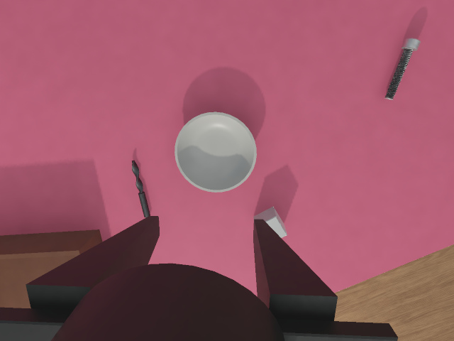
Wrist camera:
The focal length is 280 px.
Prompt: what's the forward distance to the bolt at pixel x=402, y=65 from the fingertips along the gripper's pointing direction
Response: 0.182 m

Prompt: Please report the up or down distance, in the wrist camera image, between the gripper's pointing line and pixel x=258, y=25.
Response: 0.145 m up

Prompt: Of the bowl at pixel x=216, y=152 and the drill bit at pixel x=140, y=190, which is nearer to your fingertips?
Response: The bowl

Prompt: Looking at the gripper, is the bolt at pixel x=402, y=65 off to its left or its right?
Response: Right

Prompt: Sideways adjustment for pixel x=258, y=25?
Response: 0.040 m right

Prompt: Pixel x=308, y=252 is the target. How far do I shift sideways and vertically to align?
Response: 0.119 m right; 0.140 m down

Prompt: fingertips—the block at pixel x=273, y=221 distance?
Response: 0.194 m

Prompt: What's the sideways correction so the jaws line up with pixel x=341, y=114?
Response: 0.142 m right

